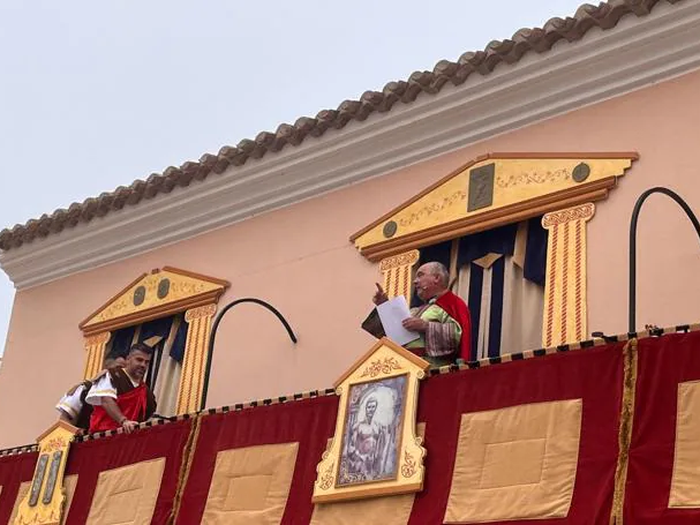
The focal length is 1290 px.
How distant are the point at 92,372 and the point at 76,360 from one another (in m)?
0.35

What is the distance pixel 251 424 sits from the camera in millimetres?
8450

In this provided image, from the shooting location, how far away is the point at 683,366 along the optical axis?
21.2 ft

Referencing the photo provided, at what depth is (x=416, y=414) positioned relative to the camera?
7.54 metres

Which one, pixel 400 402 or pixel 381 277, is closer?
pixel 400 402

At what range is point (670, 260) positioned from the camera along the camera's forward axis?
8129mm

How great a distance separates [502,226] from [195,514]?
2907mm

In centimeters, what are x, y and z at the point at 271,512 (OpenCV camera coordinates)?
(-48, 155, 799)

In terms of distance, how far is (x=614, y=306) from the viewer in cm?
829

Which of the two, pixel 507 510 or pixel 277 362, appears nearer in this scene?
pixel 507 510

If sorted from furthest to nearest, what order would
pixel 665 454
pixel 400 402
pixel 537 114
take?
pixel 537 114, pixel 400 402, pixel 665 454

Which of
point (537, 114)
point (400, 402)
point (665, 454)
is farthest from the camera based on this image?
point (537, 114)

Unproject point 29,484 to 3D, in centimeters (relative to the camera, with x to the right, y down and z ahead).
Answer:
(-247, 171, 995)

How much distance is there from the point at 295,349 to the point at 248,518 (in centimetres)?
223

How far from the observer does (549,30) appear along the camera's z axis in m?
8.87

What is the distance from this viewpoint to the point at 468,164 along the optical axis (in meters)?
9.46

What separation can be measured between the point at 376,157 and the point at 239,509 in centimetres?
322

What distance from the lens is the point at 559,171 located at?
8.89 metres

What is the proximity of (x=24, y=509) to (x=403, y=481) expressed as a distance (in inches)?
149

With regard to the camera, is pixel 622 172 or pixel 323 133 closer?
pixel 622 172

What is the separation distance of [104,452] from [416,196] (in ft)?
9.78

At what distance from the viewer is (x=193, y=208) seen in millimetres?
11414

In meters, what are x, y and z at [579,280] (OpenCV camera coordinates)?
(1.51, 0.12, 8.53)
